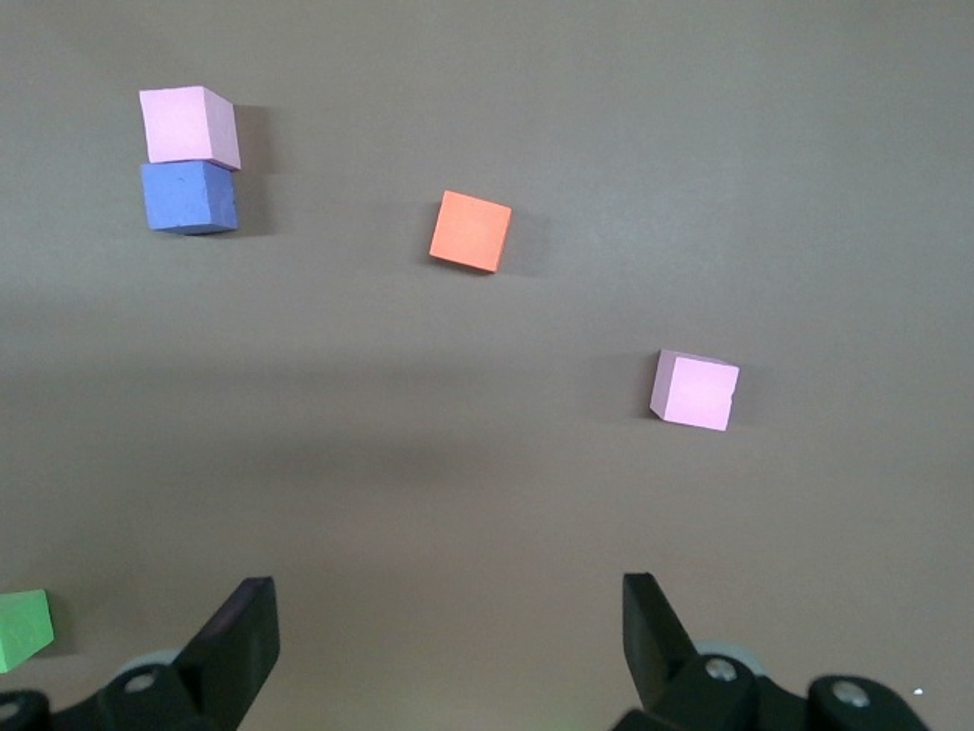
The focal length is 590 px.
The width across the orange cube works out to 6.2 centimeters.
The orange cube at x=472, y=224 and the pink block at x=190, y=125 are 26.7 centimeters apart.
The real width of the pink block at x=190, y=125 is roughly 7.6 centimeters.
